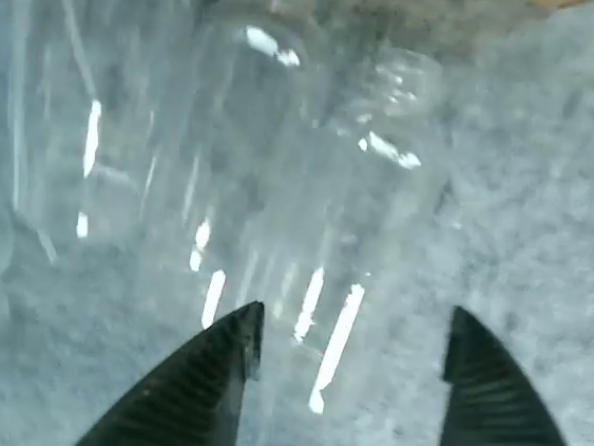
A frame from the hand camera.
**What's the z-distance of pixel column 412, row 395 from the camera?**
0.187 m.

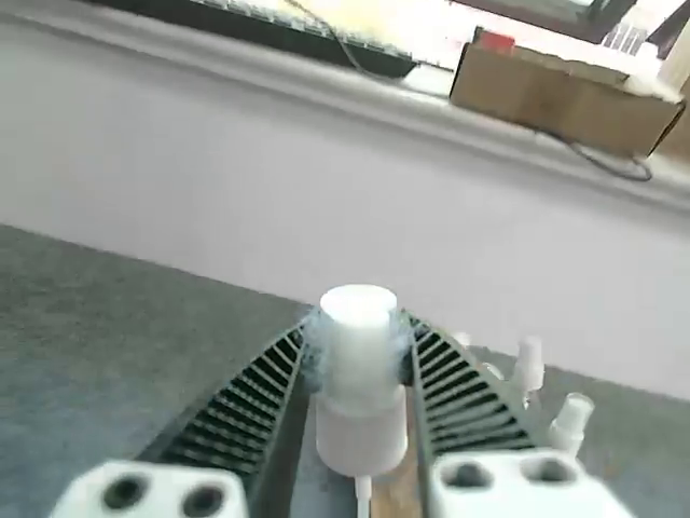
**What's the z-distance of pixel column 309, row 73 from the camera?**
0.425 m.

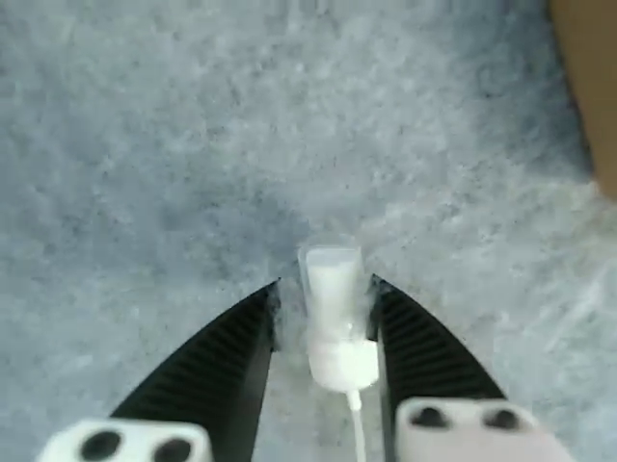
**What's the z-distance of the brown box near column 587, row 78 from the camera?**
0.091 m.

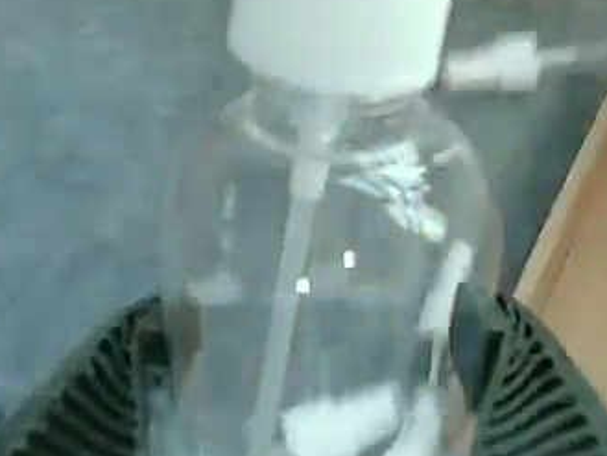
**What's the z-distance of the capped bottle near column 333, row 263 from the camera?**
0.115 m.

